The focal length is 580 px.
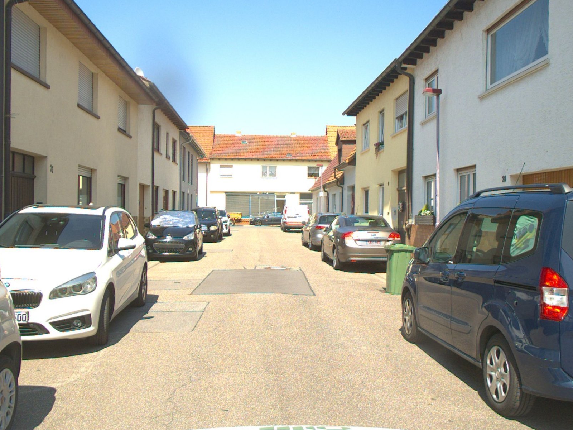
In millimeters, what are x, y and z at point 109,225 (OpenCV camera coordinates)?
(-2308, 131, 7487)

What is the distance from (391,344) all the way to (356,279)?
6.44 meters

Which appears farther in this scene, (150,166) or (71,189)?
(150,166)

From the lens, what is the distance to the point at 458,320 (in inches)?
214

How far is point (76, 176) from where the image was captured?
15.0 metres

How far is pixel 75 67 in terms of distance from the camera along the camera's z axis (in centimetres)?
1487

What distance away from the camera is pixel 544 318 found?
410cm

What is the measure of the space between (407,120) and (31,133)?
499 inches

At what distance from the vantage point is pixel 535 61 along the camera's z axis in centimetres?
1066

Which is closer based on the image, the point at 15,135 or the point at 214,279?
the point at 15,135

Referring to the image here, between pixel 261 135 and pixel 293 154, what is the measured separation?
5.59m

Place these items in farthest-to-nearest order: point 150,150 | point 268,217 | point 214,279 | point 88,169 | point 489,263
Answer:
point 268,217 > point 150,150 > point 88,169 > point 214,279 > point 489,263

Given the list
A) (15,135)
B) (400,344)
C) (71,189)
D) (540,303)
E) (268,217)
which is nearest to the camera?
(540,303)

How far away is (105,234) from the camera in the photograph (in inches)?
286

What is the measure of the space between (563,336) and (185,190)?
36277mm

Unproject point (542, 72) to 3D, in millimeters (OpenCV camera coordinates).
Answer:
(4486, -2376, 10229)

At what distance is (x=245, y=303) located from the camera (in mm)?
9359

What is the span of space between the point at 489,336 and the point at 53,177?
11214 mm

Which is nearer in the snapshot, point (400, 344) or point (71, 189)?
point (400, 344)

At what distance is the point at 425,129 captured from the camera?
1738 cm

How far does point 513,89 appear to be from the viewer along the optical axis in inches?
446

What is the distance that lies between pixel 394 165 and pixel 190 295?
40.9 feet

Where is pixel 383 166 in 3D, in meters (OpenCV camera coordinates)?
(3.84, -1.83, 23.06)
